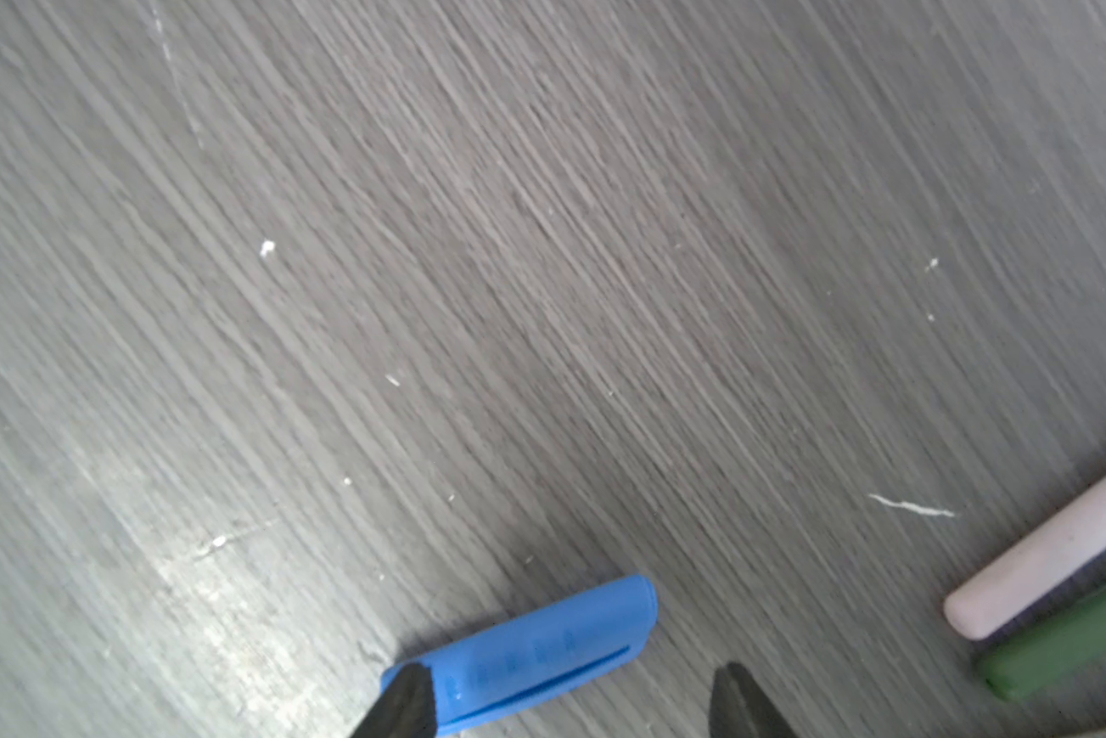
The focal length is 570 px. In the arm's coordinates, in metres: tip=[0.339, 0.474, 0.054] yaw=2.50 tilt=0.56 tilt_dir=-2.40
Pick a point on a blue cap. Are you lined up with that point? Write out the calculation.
Blue cap: at (530, 657)
Where the gripper would land: (557, 636)
Offset right in the picture ≈ -0.006 m
Offset up in the picture ≈ -0.004 m
Picture right, in the arm's axes = (cos(yaw), sin(yaw)) = (cos(2.50), sin(2.50)) = (-0.801, 0.598)
Picture up, in the arm's axes = (-sin(yaw), cos(yaw)) = (-0.598, -0.801)
Move = offset right * picture right + offset up * picture up = -0.006 * (-0.801, 0.598) + (-0.004) * (-0.598, -0.801) = (0.007, 0.000) m
New position = tip + move = (0.339, 0.474) + (0.007, 0.000) = (0.346, 0.474) m
Distance to move = sqrt(0.007^2 + 0.000^2) = 0.007 m
Lined up (within 0.02 m)? 0.007 < 0.02, so yes
